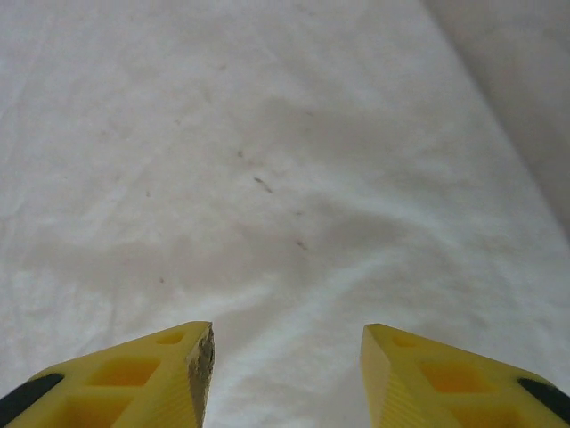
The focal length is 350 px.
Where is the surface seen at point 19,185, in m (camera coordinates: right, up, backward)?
(-0.161, 0.017, -0.211)

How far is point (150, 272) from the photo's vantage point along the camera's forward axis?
19.0 cm

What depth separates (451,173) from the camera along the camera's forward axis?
120 millimetres

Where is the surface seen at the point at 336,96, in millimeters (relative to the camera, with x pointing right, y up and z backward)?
(19, 43, -127)

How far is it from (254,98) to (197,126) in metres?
0.030

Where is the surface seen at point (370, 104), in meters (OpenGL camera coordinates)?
(0.031, 0.039, -0.124)

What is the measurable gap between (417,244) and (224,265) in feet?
0.290

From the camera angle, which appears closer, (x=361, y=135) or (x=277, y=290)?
(x=361, y=135)

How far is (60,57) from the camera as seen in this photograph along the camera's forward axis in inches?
6.68

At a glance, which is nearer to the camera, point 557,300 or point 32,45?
point 557,300

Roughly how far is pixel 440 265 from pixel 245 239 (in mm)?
82

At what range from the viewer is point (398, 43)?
0.115 m

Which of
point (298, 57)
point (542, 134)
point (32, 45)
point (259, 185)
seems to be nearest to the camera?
point (542, 134)

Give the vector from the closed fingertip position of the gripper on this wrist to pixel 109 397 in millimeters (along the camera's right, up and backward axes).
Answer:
(-31, 2, 35)

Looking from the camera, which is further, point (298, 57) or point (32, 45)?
point (32, 45)

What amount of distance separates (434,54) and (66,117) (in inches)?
6.89

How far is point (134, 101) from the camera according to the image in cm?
16.1

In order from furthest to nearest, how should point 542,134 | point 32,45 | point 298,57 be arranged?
1. point 32,45
2. point 298,57
3. point 542,134

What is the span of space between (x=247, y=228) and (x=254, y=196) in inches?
0.63

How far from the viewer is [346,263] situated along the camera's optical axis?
0.477 feet

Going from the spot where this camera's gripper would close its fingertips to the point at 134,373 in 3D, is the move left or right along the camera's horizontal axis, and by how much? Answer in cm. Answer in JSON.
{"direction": "left", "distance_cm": 3.3}

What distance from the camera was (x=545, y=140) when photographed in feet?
0.353

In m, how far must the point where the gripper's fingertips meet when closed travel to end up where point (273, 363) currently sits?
0.093

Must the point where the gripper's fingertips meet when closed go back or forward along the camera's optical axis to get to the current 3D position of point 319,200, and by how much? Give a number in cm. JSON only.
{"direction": "forward", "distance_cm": 4.8}

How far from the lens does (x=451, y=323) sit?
0.446 ft

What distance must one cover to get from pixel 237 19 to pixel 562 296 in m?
0.153

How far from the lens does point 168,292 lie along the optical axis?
190mm
